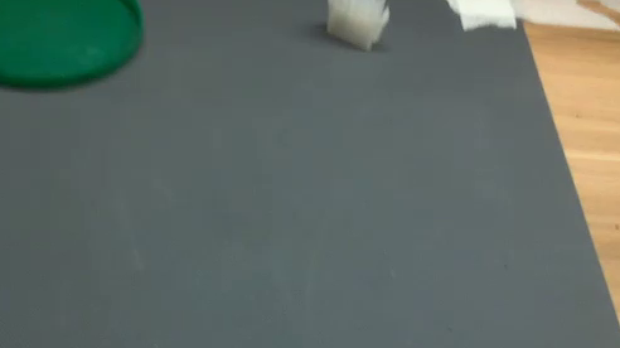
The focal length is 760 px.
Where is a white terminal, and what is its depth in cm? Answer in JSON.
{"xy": [358, 9], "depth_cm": 37.6}
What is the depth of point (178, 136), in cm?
33.0
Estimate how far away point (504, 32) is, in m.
0.408
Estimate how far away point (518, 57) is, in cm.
39.4
